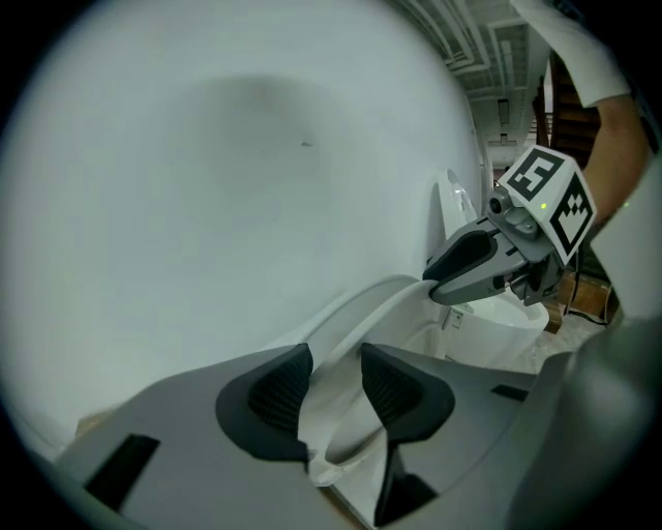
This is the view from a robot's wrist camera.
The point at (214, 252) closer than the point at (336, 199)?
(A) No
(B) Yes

(B)

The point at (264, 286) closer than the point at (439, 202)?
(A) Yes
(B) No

(A)

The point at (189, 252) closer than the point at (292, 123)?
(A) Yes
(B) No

(A)

